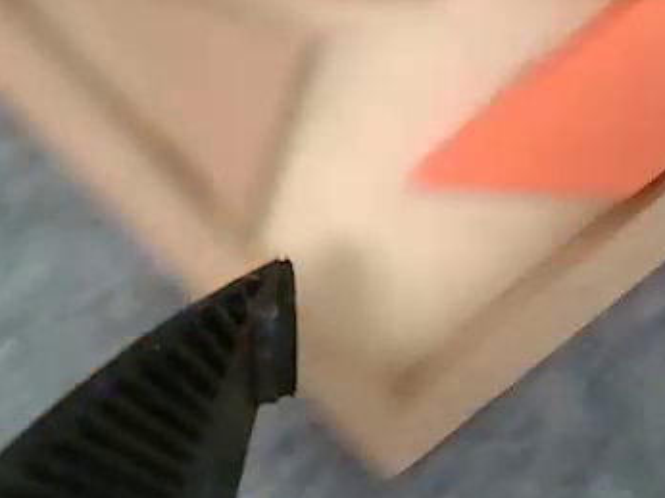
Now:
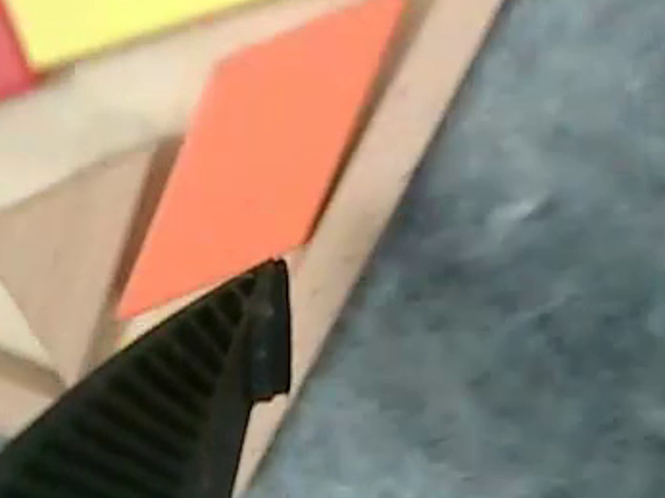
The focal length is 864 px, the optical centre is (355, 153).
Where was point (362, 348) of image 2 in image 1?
[601, 357]
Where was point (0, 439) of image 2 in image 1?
hidden
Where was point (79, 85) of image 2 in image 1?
[460, 0]
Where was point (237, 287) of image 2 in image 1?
on the gripper
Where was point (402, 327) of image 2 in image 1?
[646, 349]
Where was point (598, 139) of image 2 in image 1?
out of view
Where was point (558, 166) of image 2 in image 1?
out of view
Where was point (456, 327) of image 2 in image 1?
out of view
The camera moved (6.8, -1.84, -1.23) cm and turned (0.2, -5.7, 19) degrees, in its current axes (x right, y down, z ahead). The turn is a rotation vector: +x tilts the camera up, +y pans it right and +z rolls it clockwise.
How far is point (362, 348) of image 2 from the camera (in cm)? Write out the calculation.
Same point in image 1: (601, 357)
Lens distortion: small
Without the rotation = (601, 357) rotated by (-0.2, 5.7, -19) degrees = (752, 259)
Shift in x = 752 - 362 = 390 px
Pixels from centre = 752 - 355 = 397 px
Depth = (focal length * move right - pixels from centre * move ahead) / shift = (864 * 6.8 - 397 * (-1.23)) / 390 = (5875.2 - (-488.31)) / 390 = 6363.51 / 390 = 16.3 cm
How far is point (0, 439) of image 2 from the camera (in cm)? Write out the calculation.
Same point in image 1: hidden, so can't triangulate
Estimated depth ≈ 15.9 cm
